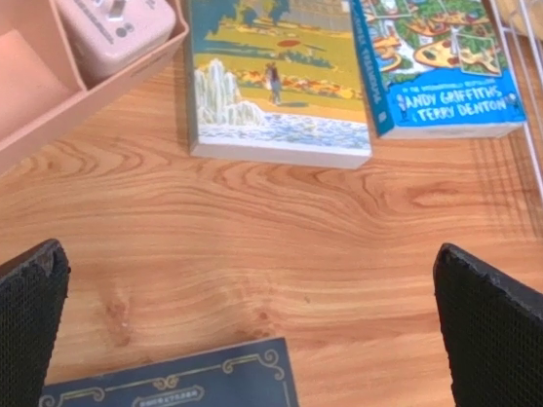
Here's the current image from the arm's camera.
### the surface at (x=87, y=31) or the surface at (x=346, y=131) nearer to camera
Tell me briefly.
The surface at (x=87, y=31), by the look of it.

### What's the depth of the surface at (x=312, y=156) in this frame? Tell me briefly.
Roughly 436 millimeters.

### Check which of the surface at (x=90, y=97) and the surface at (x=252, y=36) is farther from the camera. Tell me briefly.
the surface at (x=252, y=36)

